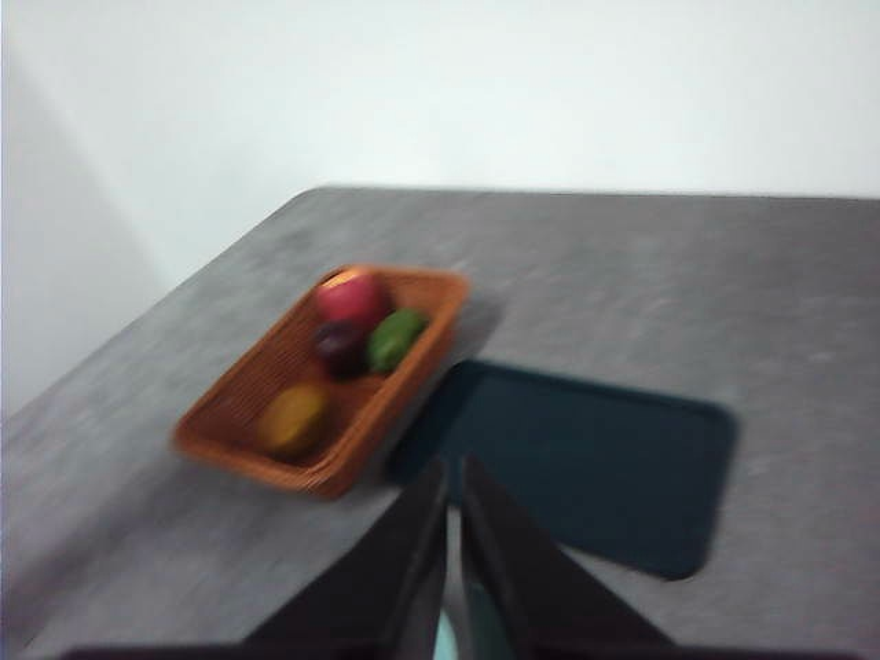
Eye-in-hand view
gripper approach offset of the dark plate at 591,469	12.5 inches.
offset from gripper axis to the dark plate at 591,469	4.4 inches right; 8.4 inches down.
